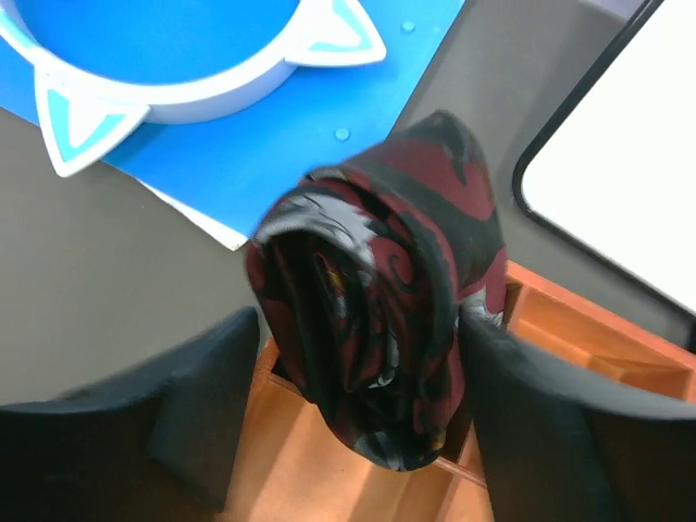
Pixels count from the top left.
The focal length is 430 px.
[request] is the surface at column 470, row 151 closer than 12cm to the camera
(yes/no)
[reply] No
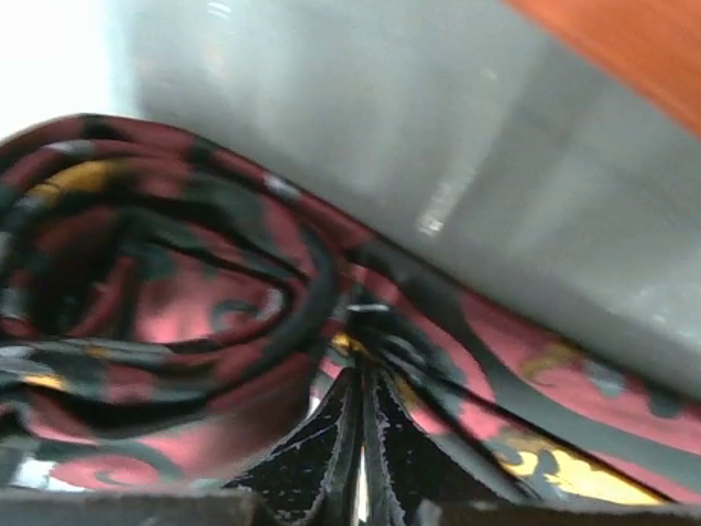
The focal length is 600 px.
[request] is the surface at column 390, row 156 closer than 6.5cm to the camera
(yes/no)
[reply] No
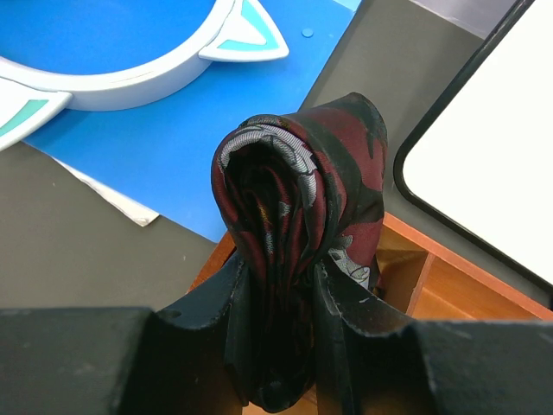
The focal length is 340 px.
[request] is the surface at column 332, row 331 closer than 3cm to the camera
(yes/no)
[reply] No
